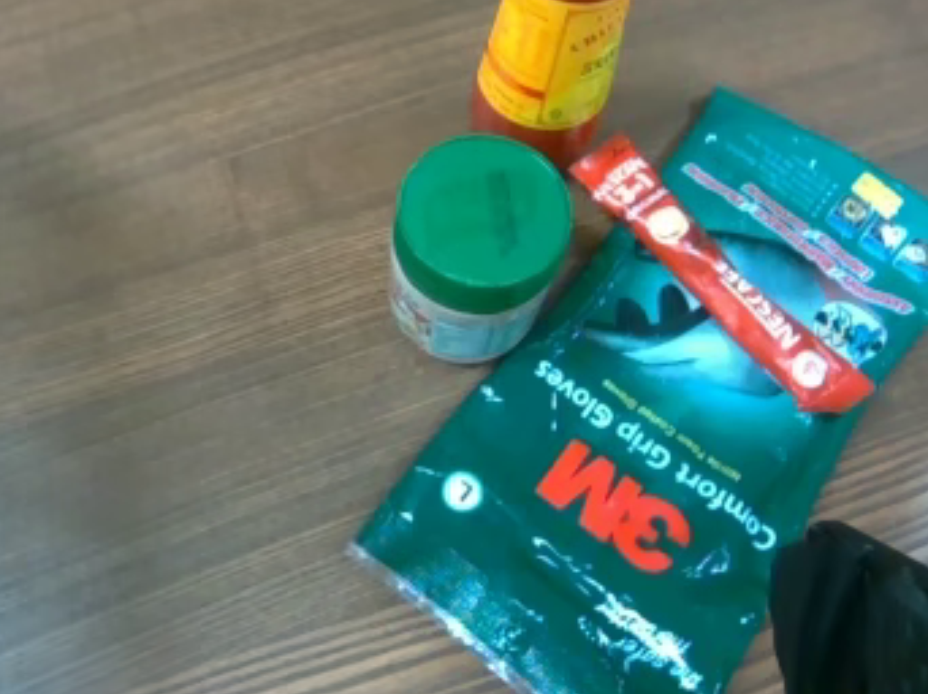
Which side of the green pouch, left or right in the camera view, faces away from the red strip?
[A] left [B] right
A
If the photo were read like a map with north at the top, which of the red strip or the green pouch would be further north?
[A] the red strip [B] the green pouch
A
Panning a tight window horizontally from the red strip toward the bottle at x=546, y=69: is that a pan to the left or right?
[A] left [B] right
A
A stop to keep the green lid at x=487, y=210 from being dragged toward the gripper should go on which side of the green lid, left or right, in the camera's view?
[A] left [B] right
A
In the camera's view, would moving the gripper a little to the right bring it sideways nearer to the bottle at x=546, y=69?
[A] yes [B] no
A
